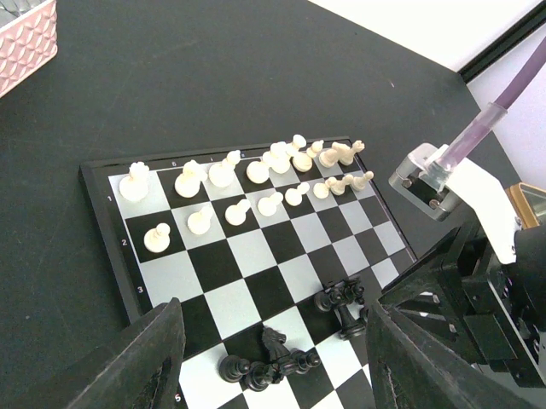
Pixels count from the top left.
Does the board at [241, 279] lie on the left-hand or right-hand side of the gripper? left
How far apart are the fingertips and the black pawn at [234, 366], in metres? approx. 0.121 m
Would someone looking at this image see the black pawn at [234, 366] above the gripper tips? no
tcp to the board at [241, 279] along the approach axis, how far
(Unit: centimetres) approx. 11.9 cm
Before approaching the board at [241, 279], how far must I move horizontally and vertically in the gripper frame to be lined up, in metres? 0.025 m left and 0.077 m down
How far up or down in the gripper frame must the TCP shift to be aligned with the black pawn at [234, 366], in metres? 0.100 m down
